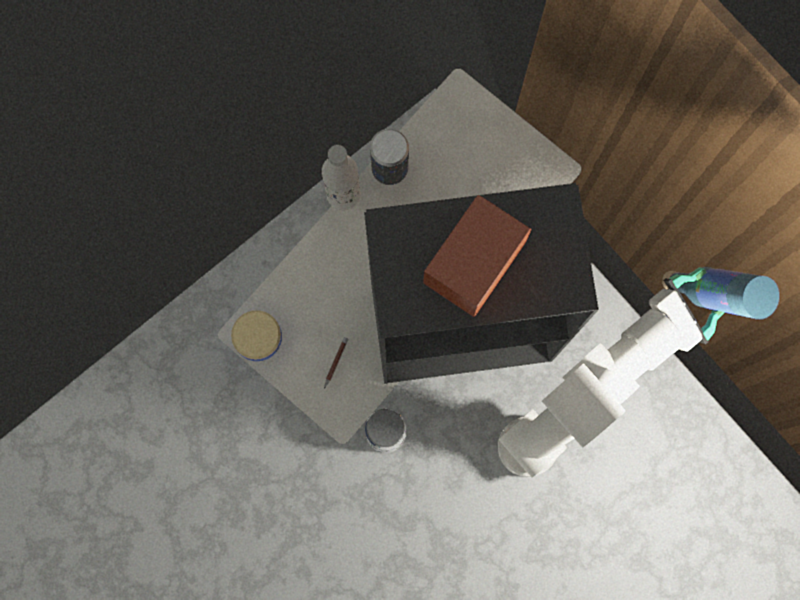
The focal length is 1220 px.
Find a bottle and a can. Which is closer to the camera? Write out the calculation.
Bottle: at (731, 292), depth ~ 171.7 cm
Can: at (256, 335), depth ~ 207.8 cm
Compare the depths: 171.7 < 207.8
Closer: bottle
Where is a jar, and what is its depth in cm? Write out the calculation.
Pixel: (385, 430)
Edge pixels: (385, 409), (385, 452)
Span in pixels = 452 - 409 = 43 px
Real span ~ 7.0 cm
Distance = focal length * real span / span in pixels = 1220 * 7.0 / 43 = 198.6 cm
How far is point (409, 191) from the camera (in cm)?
216.3
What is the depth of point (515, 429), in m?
1.960
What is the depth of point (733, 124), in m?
2.005
